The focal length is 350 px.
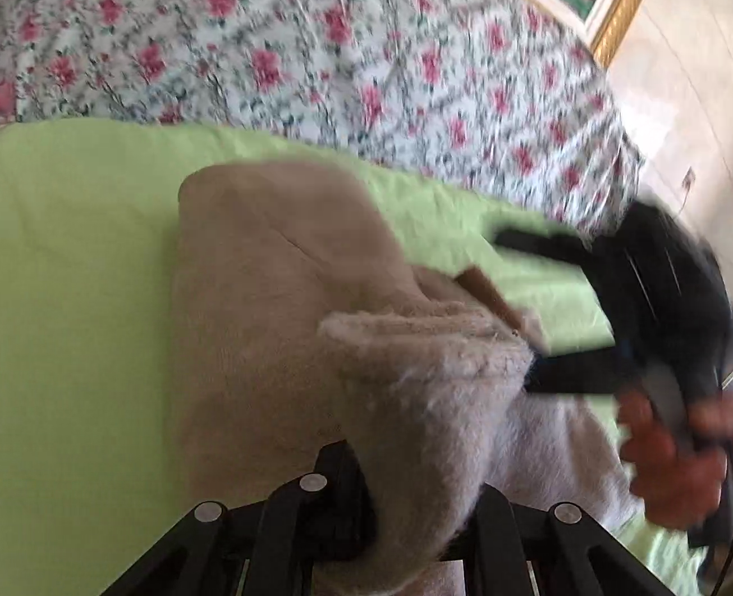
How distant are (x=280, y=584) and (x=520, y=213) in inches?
23.68

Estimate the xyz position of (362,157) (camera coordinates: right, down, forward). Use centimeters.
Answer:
(-0.8, -19.0, 44.2)

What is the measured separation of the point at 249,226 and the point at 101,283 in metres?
0.122

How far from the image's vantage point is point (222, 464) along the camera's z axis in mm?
131

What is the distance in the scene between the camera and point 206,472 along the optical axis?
0.130m

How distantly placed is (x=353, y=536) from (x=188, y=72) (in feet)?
1.506

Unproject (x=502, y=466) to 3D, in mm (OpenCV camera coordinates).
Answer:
(87, 107, 191)

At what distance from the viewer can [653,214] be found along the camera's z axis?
9.9cm

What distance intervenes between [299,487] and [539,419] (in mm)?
208

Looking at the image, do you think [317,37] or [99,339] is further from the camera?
[317,37]

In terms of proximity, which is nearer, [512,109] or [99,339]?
[99,339]

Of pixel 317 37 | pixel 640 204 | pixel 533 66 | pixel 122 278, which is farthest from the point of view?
pixel 533 66

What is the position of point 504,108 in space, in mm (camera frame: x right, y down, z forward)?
(215, -313, 470)

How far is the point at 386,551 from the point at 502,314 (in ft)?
0.926

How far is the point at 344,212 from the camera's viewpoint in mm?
245

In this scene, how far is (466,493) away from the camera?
6.7 centimetres

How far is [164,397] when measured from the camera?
0.169 meters

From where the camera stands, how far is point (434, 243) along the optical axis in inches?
15.79

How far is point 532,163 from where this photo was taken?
52.9 centimetres

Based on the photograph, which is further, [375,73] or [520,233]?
[375,73]

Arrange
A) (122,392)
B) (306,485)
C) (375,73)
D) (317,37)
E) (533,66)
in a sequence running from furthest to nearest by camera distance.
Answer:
(533,66) → (375,73) → (317,37) → (122,392) → (306,485)

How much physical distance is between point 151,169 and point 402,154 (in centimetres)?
32.3

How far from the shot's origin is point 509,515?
0.062 metres
